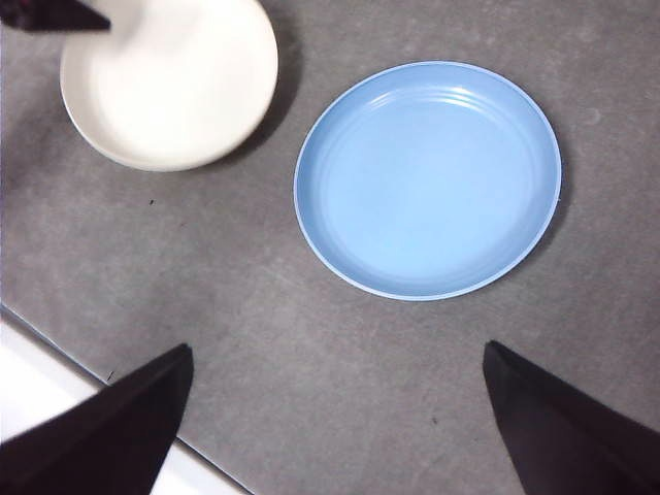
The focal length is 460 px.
Query: What's the blue plate @ (428, 175)'s width, in meters?
Result: Around 0.200 metres
Query: How far into the scene is the blue plate @ (428, 175), counting from the camera, in meters?
Result: Around 0.373 metres
Query: From where this photo was taken, how far away is the white plate @ (170, 84), in meters?
Result: Around 0.470 metres
